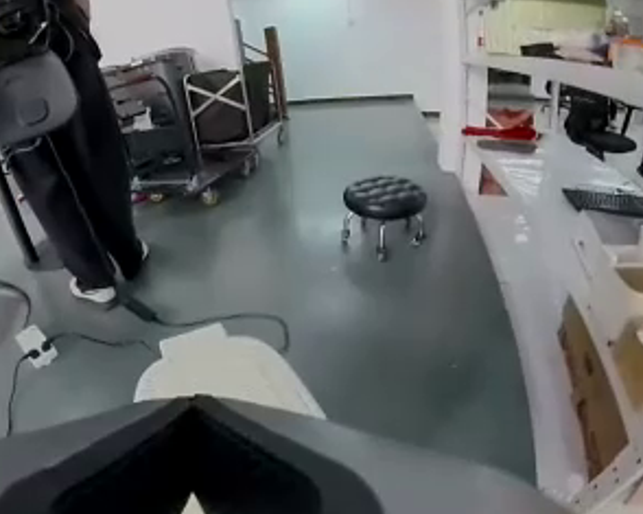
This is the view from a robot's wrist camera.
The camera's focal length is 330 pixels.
Kindly provide the distance between the spot at pixel (x=375, y=18) and the lid at (x=217, y=375). Answer in feet. Reply in plain English. Straight line: 17.7 ft.
Guess how far the lid at (x=217, y=375) is from the lens. Answer in feet. Reply in plain English. 1.4 ft, roughly.
What's the camera's distance to the spot at pixel (x=36, y=5) (feet)? Reply in plain English. I'd estimate 1.6 ft.
is the spot at pixel (x=399, y=110) more distant from the lens than the spot at pixel (x=195, y=22) yep
How far is the spot at pixel (x=267, y=204) from me, looking through this camera (feet)? Reply in plain English. Looks like 6.2 ft.
Between the spot at pixel (x=267, y=204) and the spot at pixel (x=36, y=5), how far is it (feet)? Reply in plain English. Around 4.9 ft.
What's the as-the-crow-flies distance from the spot at pixel (x=195, y=22) to the spot at pixel (x=51, y=195) (feet)? Reply in plain English. Looks like 8.7 ft.
I'd like to know how much farther the spot at pixel (x=375, y=18) is than the spot at pixel (x=121, y=38) from where the camera is. Answer in feet. Reply in plain English. It's 6.2 ft deeper.
